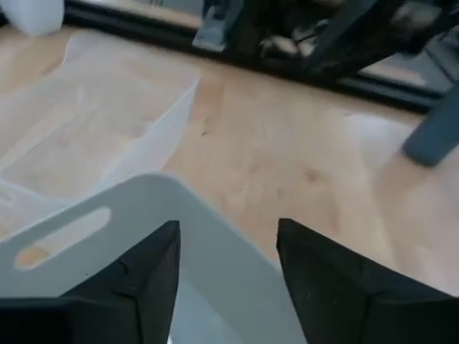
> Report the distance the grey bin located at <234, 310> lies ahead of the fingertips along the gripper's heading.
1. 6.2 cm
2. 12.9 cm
1
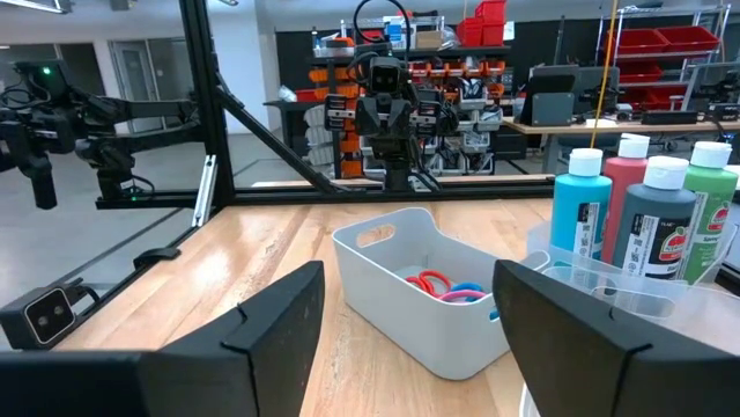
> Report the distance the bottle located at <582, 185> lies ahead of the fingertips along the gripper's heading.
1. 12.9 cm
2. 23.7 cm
2
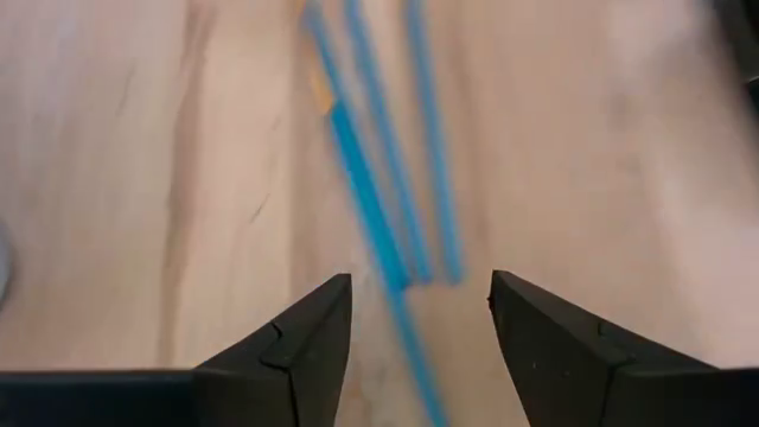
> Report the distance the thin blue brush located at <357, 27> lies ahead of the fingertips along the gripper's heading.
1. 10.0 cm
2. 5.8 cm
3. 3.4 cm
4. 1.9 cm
1
